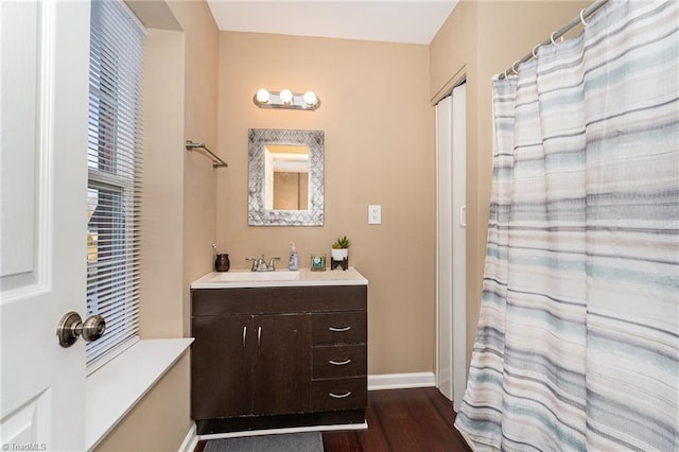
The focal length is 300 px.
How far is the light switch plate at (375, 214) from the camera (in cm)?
233.4
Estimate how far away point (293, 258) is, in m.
2.188
